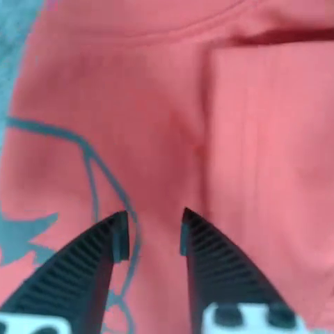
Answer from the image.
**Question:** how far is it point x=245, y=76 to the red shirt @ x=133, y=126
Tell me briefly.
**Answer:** Looks like 1.8 inches.

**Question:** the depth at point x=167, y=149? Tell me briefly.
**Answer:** Approximately 5.0 inches.

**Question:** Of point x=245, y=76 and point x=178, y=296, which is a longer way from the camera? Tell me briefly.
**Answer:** point x=178, y=296

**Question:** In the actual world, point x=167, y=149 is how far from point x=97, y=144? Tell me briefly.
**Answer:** roughly 1.1 inches

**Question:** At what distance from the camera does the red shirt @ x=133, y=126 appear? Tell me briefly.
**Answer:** Roughly 4.9 inches from the viewpoint.

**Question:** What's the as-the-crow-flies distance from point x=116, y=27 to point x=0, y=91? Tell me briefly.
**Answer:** ~2.1 inches

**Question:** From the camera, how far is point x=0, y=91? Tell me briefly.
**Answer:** Depth: 4.8 inches.

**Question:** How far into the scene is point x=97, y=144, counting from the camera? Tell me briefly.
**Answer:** Somewhere near 4.9 inches.

